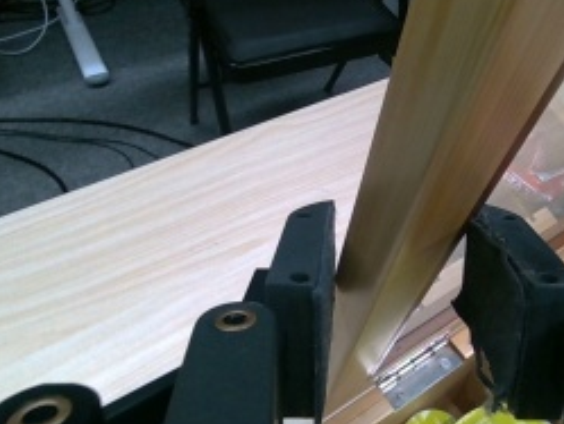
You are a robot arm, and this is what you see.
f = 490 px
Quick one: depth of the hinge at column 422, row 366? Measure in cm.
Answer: 19.9
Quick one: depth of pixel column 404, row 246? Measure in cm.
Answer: 8.6
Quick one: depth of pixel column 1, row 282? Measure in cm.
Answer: 33.3
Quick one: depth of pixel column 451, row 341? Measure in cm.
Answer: 20.4
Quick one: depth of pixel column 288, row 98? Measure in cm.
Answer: 147.5
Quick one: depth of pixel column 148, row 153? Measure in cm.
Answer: 138.0
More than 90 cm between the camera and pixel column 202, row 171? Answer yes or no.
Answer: no
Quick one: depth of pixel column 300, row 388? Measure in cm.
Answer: 8.0
